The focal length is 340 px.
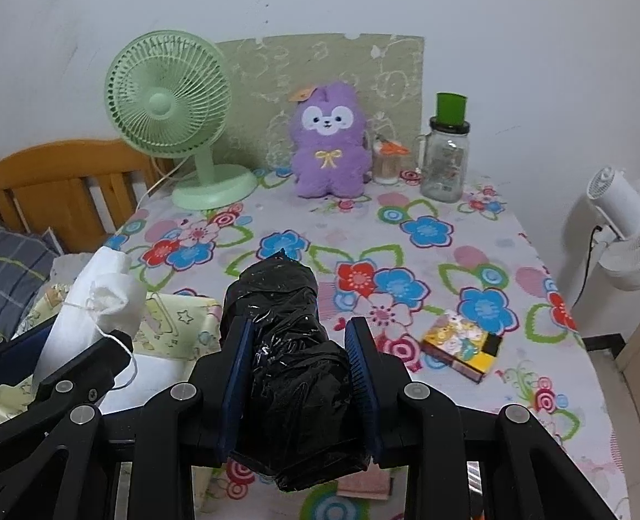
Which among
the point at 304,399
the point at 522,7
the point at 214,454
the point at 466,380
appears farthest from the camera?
the point at 522,7

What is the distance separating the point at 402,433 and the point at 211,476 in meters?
0.23

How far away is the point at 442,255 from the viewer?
0.46 m

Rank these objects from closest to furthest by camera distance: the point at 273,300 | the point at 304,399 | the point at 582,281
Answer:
the point at 304,399 < the point at 273,300 < the point at 582,281

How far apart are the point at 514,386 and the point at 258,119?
656 millimetres

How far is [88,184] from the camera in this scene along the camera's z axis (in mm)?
772

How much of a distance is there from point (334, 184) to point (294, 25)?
328 mm

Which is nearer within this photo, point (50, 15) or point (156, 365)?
point (156, 365)

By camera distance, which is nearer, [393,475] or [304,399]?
[304,399]

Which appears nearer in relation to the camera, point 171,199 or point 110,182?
point 171,199

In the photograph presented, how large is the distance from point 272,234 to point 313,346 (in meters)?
0.41

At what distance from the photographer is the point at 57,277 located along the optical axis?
1.956 feet

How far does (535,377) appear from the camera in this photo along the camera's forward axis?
11.33 inches

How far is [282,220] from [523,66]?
590mm

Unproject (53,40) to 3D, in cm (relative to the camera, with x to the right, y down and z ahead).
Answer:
(-67.4, -55.4, 51.9)

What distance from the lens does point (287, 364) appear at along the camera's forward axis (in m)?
0.11

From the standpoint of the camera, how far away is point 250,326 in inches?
4.60

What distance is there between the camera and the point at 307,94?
58.8cm

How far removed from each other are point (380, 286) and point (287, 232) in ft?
0.58

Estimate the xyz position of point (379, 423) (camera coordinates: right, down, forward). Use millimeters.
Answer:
(15, 39, 74)

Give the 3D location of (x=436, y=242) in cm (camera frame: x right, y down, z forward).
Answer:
(17.2, -2.4, 48.2)

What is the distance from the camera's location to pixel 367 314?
0.38 m

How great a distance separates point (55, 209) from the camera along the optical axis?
0.81 meters
